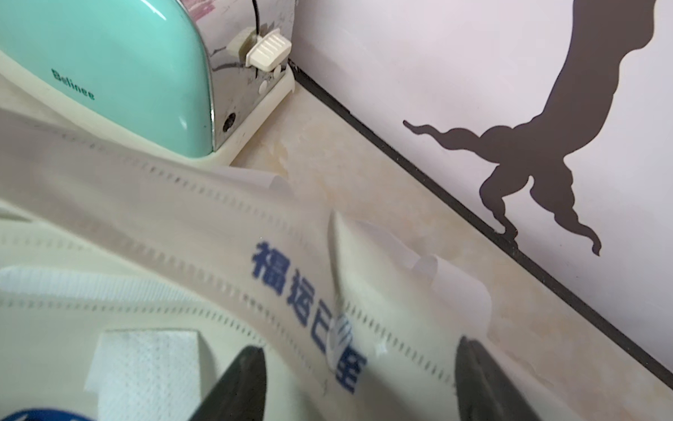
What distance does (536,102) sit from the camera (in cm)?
35.4

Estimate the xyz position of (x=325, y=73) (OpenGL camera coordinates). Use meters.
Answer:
(-0.015, 0.177, -0.503)

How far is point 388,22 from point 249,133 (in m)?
0.191

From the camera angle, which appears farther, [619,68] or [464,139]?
[464,139]

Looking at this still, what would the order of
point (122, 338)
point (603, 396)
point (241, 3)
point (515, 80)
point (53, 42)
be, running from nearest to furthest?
point (122, 338) < point (241, 3) < point (53, 42) < point (515, 80) < point (603, 396)

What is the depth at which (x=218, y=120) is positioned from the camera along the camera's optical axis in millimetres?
335

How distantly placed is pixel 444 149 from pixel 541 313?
19.7 centimetres

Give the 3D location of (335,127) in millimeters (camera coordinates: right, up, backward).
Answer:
(0, 99, -469)

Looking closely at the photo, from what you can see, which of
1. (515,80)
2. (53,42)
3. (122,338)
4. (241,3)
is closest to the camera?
(122,338)

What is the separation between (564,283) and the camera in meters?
0.463

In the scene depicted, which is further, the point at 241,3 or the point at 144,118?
the point at 144,118

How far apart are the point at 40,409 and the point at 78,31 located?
0.838 ft

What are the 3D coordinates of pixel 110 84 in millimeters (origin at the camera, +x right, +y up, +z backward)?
(-186, 99, -315)

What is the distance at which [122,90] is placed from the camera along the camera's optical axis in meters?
0.314

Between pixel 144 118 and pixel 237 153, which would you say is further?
pixel 237 153

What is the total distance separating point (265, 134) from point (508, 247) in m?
0.321

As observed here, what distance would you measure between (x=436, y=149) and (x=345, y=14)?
0.190 meters

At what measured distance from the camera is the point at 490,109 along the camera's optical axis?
38.8cm

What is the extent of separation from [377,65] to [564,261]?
1.020 feet

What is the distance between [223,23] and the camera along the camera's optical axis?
0.909 ft

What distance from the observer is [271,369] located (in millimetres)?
112

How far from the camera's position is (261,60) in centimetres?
31.9

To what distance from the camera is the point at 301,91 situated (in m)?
0.481
